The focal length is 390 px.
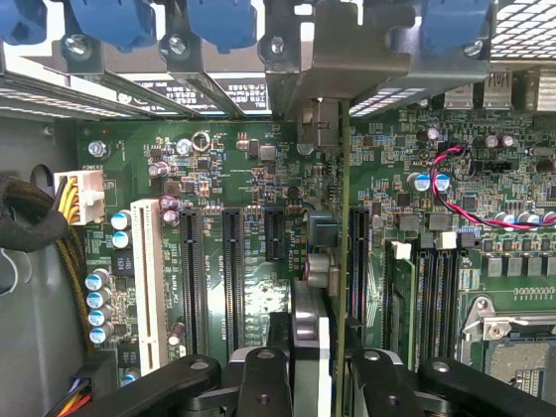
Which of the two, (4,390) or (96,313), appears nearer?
(4,390)

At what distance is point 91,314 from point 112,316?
0.033ft

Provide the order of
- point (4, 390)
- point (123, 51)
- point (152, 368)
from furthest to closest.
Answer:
point (152, 368)
point (4, 390)
point (123, 51)

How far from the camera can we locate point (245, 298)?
7.87 inches

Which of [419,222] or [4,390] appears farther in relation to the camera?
[419,222]

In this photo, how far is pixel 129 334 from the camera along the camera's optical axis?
0.665 ft

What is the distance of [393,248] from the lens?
183mm

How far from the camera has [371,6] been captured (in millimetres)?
76

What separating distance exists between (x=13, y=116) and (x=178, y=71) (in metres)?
0.104

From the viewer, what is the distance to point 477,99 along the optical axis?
17.3cm

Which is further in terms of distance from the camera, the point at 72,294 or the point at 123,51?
the point at 72,294

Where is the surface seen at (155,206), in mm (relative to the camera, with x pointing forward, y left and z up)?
(187, 58, 1)

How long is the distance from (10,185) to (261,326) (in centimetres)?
12.6

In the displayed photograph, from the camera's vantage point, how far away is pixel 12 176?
15.7 centimetres

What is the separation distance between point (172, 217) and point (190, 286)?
0.038m

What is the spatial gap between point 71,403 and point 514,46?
0.752ft

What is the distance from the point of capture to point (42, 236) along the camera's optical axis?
0.475 feet

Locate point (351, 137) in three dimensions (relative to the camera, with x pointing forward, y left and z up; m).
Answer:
(0.190, -0.036, 0.035)

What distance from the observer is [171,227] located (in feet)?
0.640

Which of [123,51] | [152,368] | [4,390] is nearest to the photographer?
[123,51]

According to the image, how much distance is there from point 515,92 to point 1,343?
0.238m

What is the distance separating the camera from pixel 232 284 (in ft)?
0.652

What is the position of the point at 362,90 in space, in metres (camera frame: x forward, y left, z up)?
(0.100, -0.022, 0.031)
